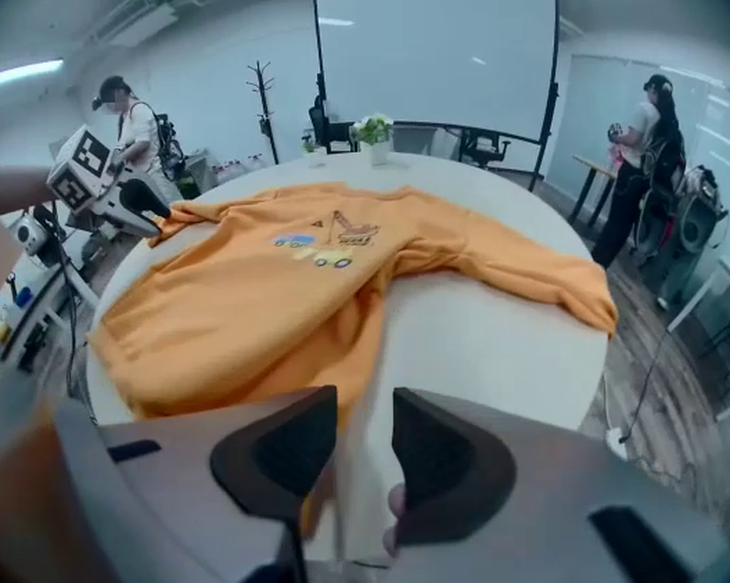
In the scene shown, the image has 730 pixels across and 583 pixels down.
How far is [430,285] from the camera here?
0.205 m

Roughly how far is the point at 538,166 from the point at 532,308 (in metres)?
1.153

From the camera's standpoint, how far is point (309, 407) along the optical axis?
0.083 m

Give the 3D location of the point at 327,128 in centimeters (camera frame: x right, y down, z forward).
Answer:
(-23.2, -100.8, 108.3)

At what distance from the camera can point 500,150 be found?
2278mm

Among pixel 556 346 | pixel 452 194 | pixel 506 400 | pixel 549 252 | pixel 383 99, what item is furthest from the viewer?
pixel 383 99

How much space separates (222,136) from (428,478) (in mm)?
3755

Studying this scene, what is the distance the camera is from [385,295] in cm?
19.7

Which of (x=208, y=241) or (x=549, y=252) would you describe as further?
(x=208, y=241)

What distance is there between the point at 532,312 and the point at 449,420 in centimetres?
16.9

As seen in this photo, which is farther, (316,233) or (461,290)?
(316,233)

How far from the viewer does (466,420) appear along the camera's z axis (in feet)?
0.216

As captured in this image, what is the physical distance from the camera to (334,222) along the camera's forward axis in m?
0.285

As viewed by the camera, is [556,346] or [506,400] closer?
[506,400]

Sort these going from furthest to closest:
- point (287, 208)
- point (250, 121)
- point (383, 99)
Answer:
point (250, 121), point (383, 99), point (287, 208)

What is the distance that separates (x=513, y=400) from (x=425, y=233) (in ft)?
0.662

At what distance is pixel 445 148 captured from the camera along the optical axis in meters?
2.639

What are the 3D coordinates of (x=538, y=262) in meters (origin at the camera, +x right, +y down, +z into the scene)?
(0.214, -0.036, 0.214)

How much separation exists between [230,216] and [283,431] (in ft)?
1.217

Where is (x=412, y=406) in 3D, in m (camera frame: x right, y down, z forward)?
(0.021, 0.053, 0.087)

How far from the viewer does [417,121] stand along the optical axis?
902 mm

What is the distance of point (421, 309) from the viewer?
0.184m

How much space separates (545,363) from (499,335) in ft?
0.150
